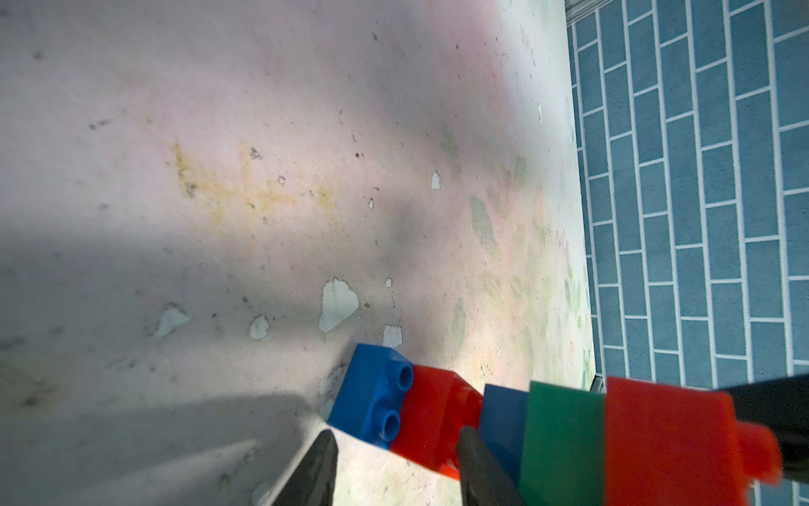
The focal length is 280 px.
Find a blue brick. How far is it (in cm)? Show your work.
Location: (377, 382)
Endpoints: (343, 381), (401, 404)
Size in the image = √((401 - 343)² + (404 - 381)²) = 62 px
Real size ≈ 2.3 cm
Distance from the camera = focal length · real size / size in the image = 280 · 2.3 / 62 = 10.4 cm
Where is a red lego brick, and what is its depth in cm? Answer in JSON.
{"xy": [442, 405], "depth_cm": 10.0}
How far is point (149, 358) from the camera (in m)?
0.068
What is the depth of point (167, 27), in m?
0.073
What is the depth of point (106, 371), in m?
0.062
